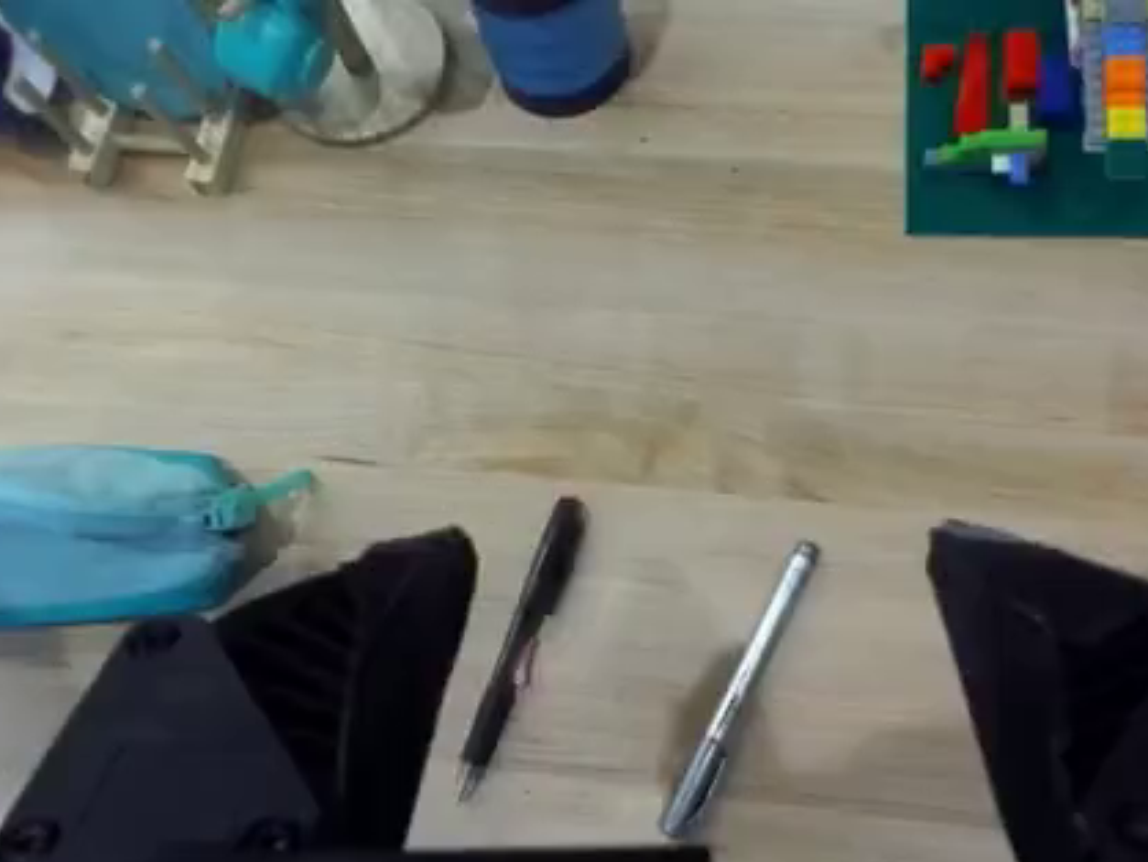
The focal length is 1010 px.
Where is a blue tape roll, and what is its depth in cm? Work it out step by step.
Location: (553, 39)
Opposite edges: (490, 57), (627, 57)
Span in pixels = 627 - 490 = 137 px
Physical span ≈ 7.1 cm
Distance from the camera = focal length · physical span / span in pixels = 1010 · 7.1 / 137 = 52.3 cm
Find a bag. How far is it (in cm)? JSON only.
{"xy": [45, 533], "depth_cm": 44.0}
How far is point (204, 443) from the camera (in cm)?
50.6
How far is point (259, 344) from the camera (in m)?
0.520
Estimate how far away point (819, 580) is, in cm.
46.0
